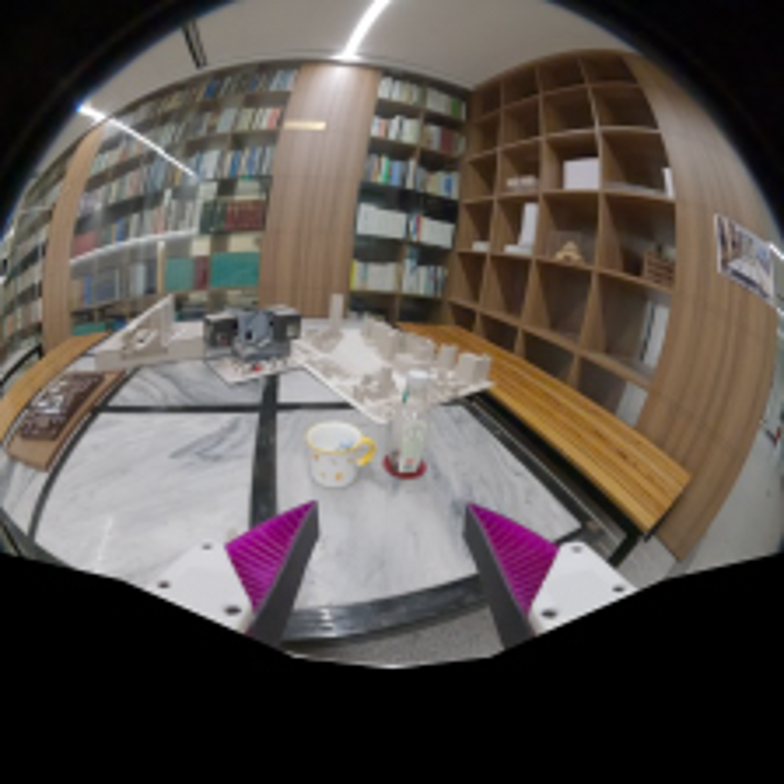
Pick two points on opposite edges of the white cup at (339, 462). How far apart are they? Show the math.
Actual size ~ 12.5 cm
Edges: (339, 421), (339, 488)
Apparent size = 488 - 421 = 67 px
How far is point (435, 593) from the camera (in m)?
0.36
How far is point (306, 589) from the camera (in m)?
0.34
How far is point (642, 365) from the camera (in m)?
1.52
